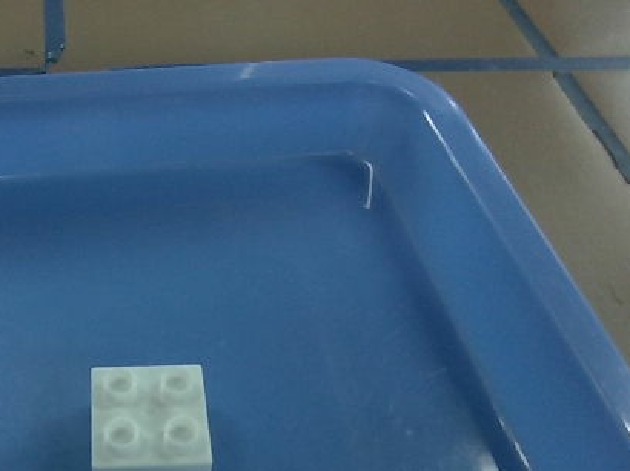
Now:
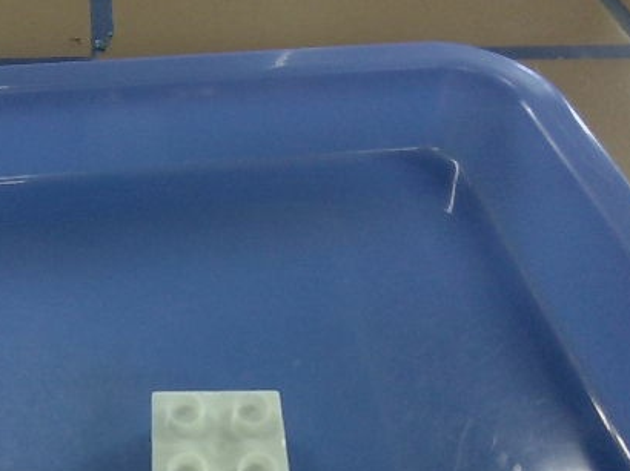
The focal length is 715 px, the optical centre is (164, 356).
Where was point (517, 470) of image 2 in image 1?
[408, 432]
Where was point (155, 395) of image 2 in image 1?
[95, 370]
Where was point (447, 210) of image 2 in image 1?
[365, 206]
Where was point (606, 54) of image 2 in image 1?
[512, 67]
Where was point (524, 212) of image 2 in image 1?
[426, 210]
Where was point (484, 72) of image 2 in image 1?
[393, 86]
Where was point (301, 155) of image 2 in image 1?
[234, 160]
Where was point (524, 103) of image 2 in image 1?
[426, 114]
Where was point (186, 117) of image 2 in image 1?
[128, 125]
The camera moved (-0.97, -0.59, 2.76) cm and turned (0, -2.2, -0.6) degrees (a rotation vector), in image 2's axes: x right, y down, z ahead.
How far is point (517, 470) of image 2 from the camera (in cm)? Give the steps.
In image 1: (408, 432)
Lens distortion: small
Without the rotation = (408, 432) rotated by (0, 2.2, 0.6) degrees = (438, 436)
Parallax in x = 438 - 517 = -79 px
Pixels from centre = 438 - 164 = 274 px
Depth = (focal length × move right - pixels from centre × move ahead) / parallax = (715 × (-0.97) - 274 × 2.76) / (-79) = (-693.55 - 756.24) / (-79) = -1449.79 / (-79) = 18.4 cm
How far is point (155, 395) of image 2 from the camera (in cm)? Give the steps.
In image 1: (95, 370)
Lens distortion: small
Without the rotation = (95, 370) rotated by (0, 2.2, 0.6) degrees = (122, 369)
Parallax in x = 122 - 155 = -33 px
Pixels from centre = 122 - 164 = -42 px
Depth = (focal length × move right - pixels from centre × move ahead) / parallax = (715 × (-0.97) - (-42) × 2.76) / (-33) = (-693.55 - (-115.92)) / (-33) = -577.63 / (-33) = 17.5 cm
